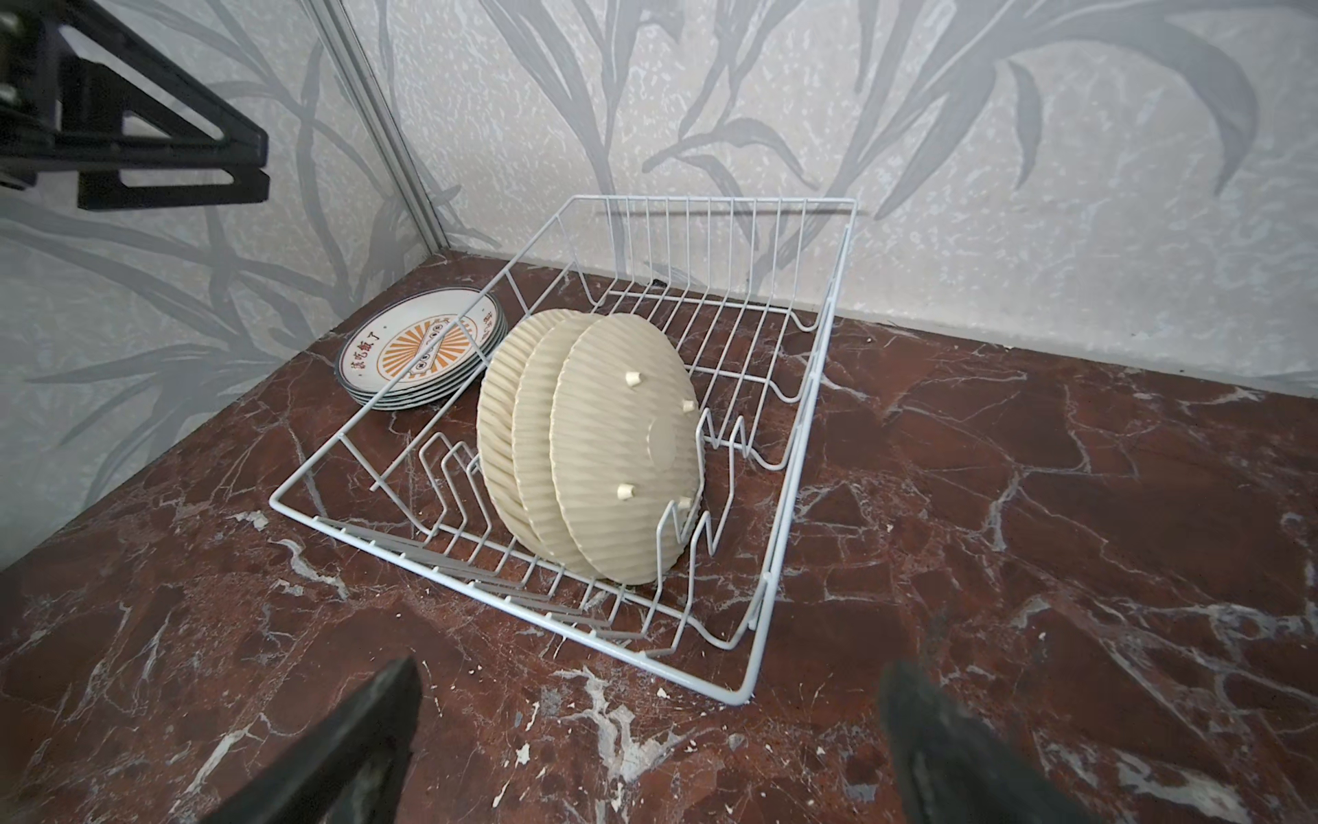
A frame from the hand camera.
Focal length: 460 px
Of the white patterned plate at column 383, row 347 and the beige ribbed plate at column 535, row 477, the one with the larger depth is the white patterned plate.
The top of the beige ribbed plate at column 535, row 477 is 16.3 cm above the tabletop.
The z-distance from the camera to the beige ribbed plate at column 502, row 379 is 29.6 cm.
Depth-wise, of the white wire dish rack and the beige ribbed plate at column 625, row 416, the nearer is the beige ribbed plate.
